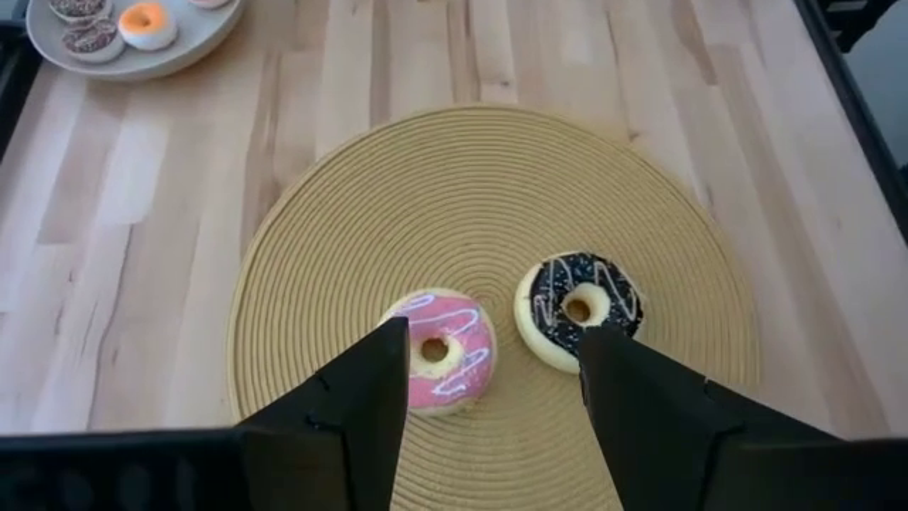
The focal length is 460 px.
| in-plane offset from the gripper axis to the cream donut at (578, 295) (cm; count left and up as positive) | [-6.9, -7.2] |
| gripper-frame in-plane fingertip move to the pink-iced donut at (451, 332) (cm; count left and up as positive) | [1.5, -8.8] |
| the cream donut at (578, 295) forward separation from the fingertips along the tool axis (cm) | 18.4 |
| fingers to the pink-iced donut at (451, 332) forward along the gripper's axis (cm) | 16.3 |
